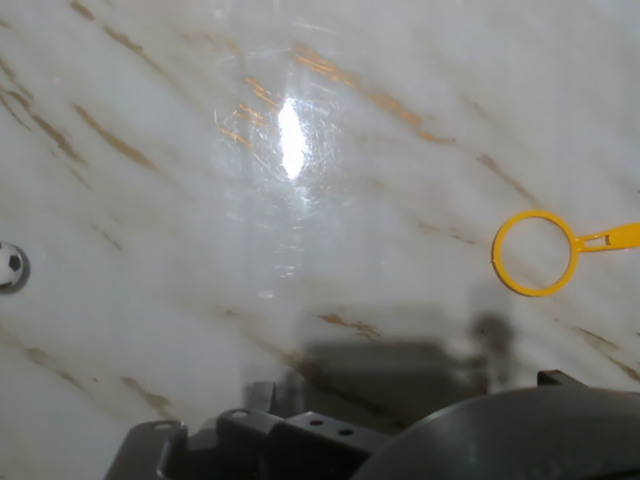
Is the spot at x=44, y=438 less than 39 inches from the camera? Return a boolean.
Answer: True
Could you estimate how far the spot at x=87, y=255 is from the camera (inches)?
Answer: 16.6 inches
So is the spot at x=178, y=404 further from the camera than 30 inches, would you say? Return a boolean.
Answer: False
Say the depth of the spot at x=82, y=54. I need it in inches.
Answer: 16.6 inches
